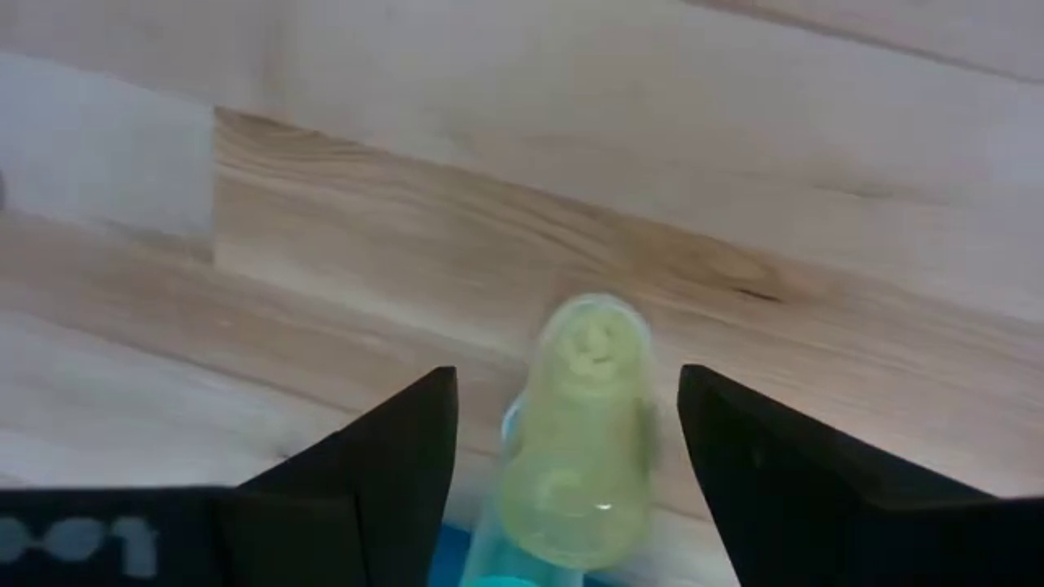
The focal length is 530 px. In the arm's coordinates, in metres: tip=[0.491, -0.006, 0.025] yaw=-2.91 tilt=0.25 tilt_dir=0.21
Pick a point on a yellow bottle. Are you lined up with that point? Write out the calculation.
Yellow bottle: pixel (592, 357)
Spot straight below the gripper: (589, 349)
Error right in the picture ~ 0.001 m
Error up in the picture ~ -0.002 m
Picture right, in the arm's axes = (cos(yaw), sin(yaw)) = (cos(-2.91), sin(-2.91)) = (-0.973, -0.230)
Picture up, in the arm's axes = (-sin(yaw), cos(yaw)) = (0.230, -0.973)
Move = error right * picture right + error up * picture up = 0.001 * (-0.973, -0.230) + (-0.002) * (0.230, -0.973) = (-0.001, 0.002) m
Target = tip + move = (0.491, -0.006) + (-0.001, 0.002) = (0.490, -0.004) m
Length of the move = sqrt((-0.001)**2 + 0.002**2) = 0.002 m
Lined up (within 0.02 m)? 0.002 < 0.02, so yes
